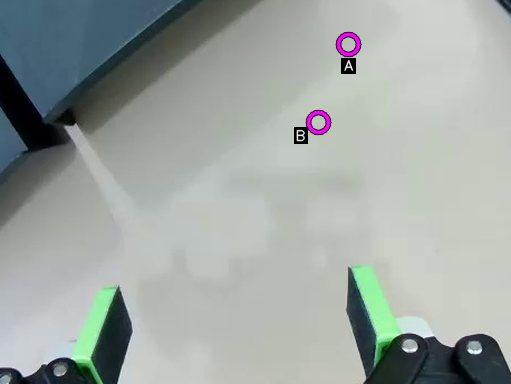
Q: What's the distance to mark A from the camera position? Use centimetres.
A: 24.7cm
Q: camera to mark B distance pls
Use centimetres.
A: 24.7cm
